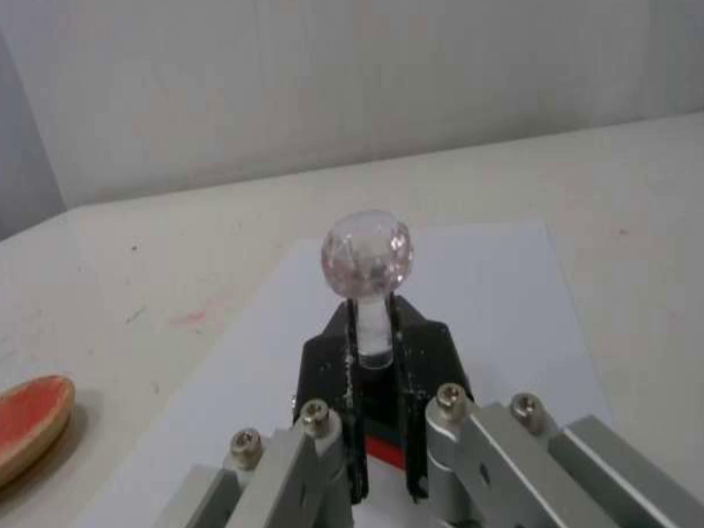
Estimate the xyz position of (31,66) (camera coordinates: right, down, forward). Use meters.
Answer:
(-0.537, -0.248, 0.622)

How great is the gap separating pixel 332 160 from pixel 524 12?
0.930 ft

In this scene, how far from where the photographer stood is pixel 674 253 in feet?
0.750

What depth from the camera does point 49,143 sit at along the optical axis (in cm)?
66.8

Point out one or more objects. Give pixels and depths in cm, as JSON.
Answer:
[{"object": "stamp", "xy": [368, 262], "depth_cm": 11.7}]

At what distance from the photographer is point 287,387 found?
199 mm

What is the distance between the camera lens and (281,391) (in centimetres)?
19.6

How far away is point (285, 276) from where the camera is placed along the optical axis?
0.299 meters

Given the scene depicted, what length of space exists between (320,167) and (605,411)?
468mm

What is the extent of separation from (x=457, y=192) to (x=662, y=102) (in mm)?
283

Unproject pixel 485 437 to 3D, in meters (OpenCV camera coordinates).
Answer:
(0.026, 0.025, 0.072)

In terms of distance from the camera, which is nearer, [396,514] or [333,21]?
[396,514]

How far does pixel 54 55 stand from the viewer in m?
0.606

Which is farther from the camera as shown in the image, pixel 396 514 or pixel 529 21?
pixel 529 21

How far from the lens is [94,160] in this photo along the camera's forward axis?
2.149 ft

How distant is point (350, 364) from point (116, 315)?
271 mm

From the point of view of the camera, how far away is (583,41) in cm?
43.5

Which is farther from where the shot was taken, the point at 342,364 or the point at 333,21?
the point at 333,21
